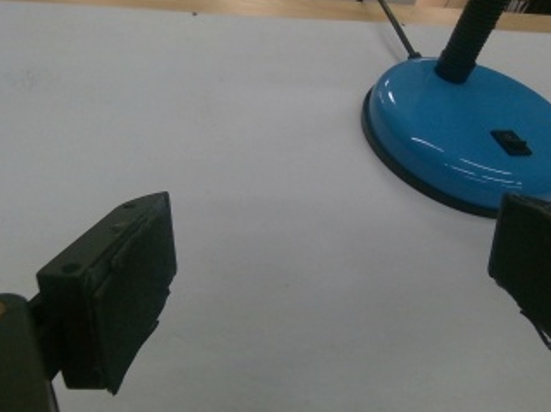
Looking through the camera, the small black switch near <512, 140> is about 21 cm away.
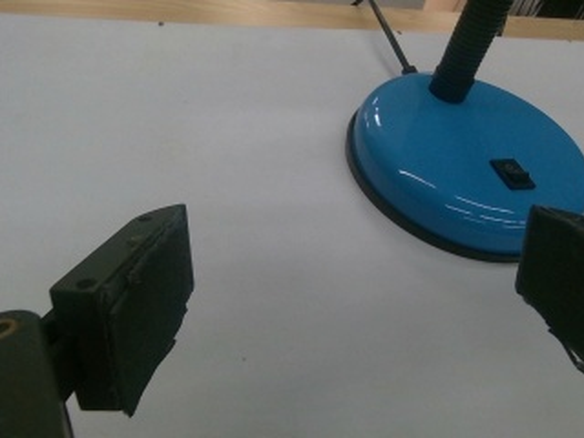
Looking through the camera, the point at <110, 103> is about 24 cm away.
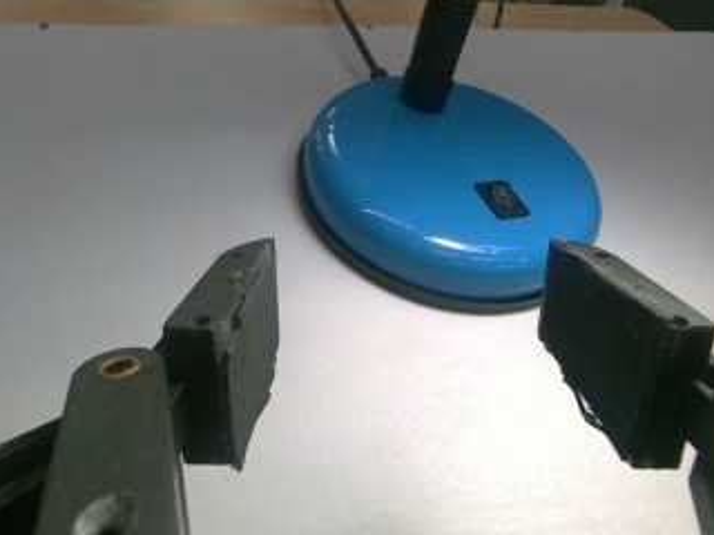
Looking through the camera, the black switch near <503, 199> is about 20 cm away.
